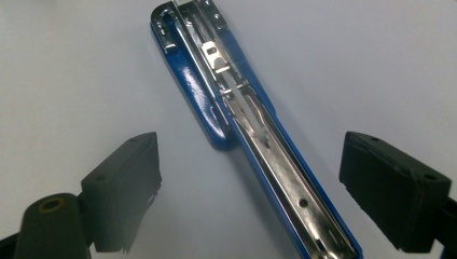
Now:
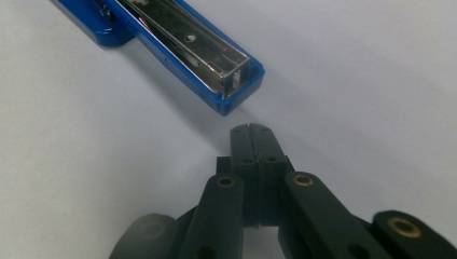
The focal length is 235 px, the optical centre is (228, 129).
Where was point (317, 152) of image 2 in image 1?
out of view
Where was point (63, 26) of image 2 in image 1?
[185, 116]
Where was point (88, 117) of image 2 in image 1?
[192, 211]
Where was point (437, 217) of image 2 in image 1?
out of view
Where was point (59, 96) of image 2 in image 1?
[172, 184]
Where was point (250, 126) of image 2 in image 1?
out of view
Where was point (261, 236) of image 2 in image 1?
out of view
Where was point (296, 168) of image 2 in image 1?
out of view
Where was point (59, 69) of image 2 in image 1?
[176, 158]
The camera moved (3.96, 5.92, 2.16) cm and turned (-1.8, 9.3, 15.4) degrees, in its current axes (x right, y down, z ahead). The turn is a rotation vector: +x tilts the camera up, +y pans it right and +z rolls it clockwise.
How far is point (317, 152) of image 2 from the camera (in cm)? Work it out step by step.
Match in image 1: out of view, so can't triangulate
Depth by eye ≈ 11.4 cm
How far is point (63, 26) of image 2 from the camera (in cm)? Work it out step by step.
Match in image 1: (185, 116)
Lens distortion: small
Corrected for the turn = (185, 116) rotated by (1.8, -9.3, -15.4) degrees = (141, 126)
Shift in y = 126 - 26 = 100 px
Pixels from centre = 126 - 129 = -3 px
Depth = (focal length * move down - pixels from centre * move ahead) / shift = (235 * 5.92 - (-3) * 2.16) / 100 = (1391.2 - (-6.48)) / 100 = 1397.68 / 100 = 14.0 cm
